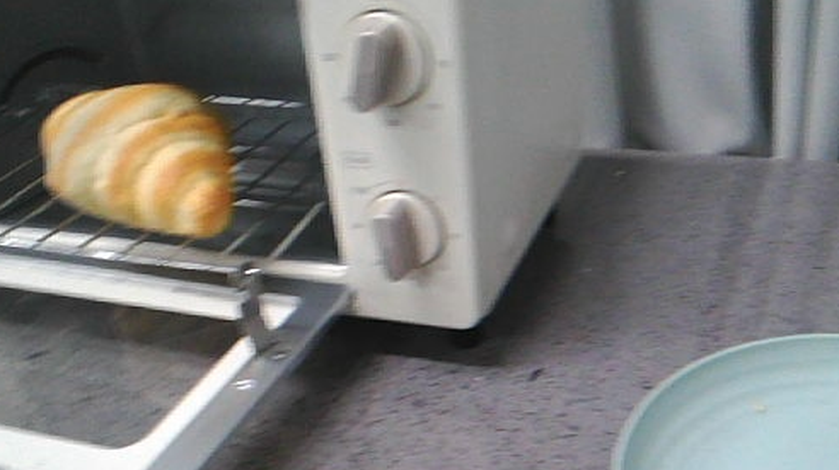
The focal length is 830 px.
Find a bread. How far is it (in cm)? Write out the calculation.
Pixel: (135, 154)
Endpoints: (45, 160), (232, 160)
Apparent size = 232 - 45 = 187 px
True size: about 8.6 cm
Distance from the camera = focal length * true size / apparent size = 830 * 8.6 / 187 = 38.2 cm
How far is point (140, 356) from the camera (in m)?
0.43
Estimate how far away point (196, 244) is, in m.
0.44
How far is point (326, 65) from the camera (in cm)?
33.7
